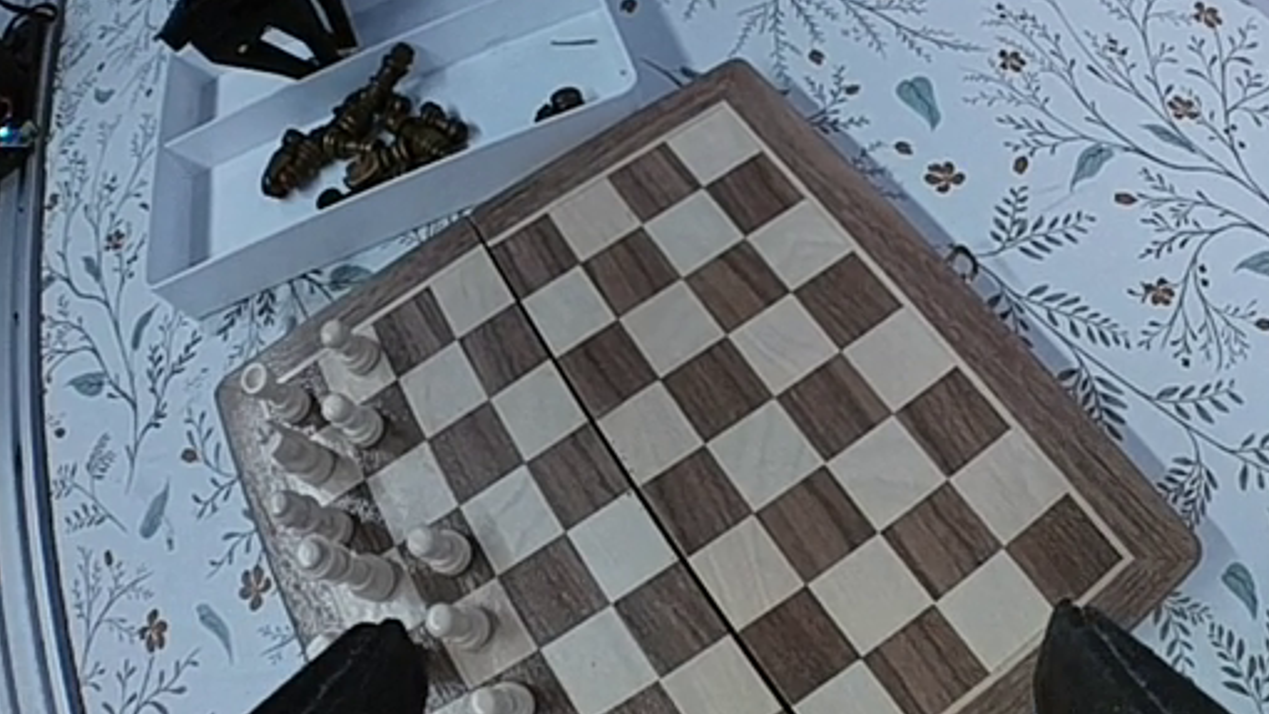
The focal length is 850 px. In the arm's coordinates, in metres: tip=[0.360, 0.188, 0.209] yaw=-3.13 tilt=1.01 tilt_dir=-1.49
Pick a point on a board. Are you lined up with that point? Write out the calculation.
Board: at (760, 366)
Going straight down, the gripper lands at: (785, 694)
Offset right in the image ≈ -0.004 m
Offset up in the image ≈ 0.116 m
Image right, in the arm's axes = (cos(yaw), sin(yaw)) = (cos(-3.13), sin(-3.13)) = (-1.000, -0.012)
Image up, in the arm's axes = (-sin(yaw), cos(yaw)) = (0.012, -1.000)
Move = offset right × image right + offset up × image up = -0.004 × (-1.000, -0.012) + 0.116 × (0.012, -1.000) = (0.005, -0.116) m
Target = tip + move = (0.360, 0.188) + (0.005, -0.116) = (0.365, 0.072) m
Length of the move = √(0.005² + (-0.116)²) = 0.116 m
Lined up (within 0.02 m)? 0.116 ≥ 0.02, so no
